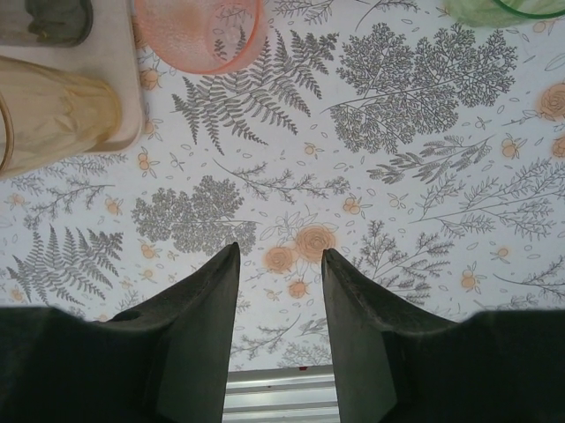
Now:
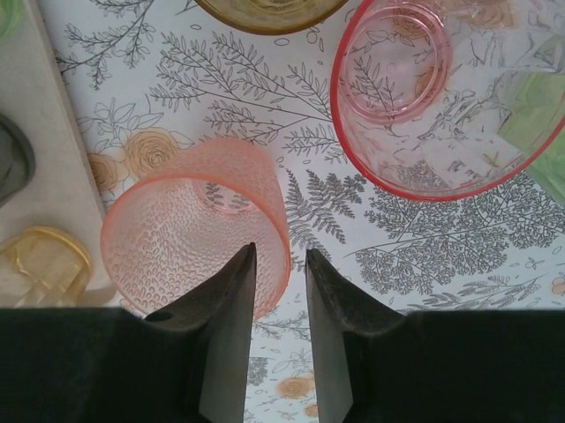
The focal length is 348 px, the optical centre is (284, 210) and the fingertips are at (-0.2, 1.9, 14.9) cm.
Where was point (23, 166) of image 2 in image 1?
[84, 19]
